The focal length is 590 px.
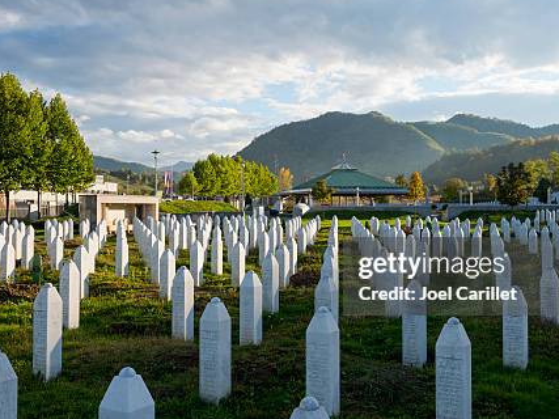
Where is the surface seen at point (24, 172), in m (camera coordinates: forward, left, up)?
(34.72, 15.21, 2.22)

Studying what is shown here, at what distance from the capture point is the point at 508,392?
668cm

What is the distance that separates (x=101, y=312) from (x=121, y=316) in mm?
578

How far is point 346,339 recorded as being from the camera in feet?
29.7

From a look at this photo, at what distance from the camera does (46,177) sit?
38726 mm

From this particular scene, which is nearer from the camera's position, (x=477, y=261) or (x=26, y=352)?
(x=26, y=352)

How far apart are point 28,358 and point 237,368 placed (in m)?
2.86

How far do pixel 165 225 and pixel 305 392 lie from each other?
55.8ft

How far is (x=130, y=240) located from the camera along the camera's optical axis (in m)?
24.1

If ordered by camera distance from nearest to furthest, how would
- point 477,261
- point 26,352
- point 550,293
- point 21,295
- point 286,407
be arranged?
point 286,407
point 26,352
point 550,293
point 21,295
point 477,261

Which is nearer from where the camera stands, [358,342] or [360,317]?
[358,342]

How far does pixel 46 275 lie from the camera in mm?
14443

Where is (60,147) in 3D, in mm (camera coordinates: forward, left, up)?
(40460, 15192, 4320)

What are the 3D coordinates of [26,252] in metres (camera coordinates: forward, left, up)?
(16.13, 6.96, -1.17)

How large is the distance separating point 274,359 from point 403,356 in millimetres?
1718

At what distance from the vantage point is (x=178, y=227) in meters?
20.3

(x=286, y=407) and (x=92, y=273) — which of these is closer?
(x=286, y=407)

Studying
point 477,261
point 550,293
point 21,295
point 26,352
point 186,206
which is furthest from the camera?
point 186,206

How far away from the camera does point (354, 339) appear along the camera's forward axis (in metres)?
9.07

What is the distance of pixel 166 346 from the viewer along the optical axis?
26.8 feet

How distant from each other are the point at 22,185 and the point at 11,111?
4.66m

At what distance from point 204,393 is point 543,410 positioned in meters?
3.55

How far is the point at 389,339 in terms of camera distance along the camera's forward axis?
8926 mm
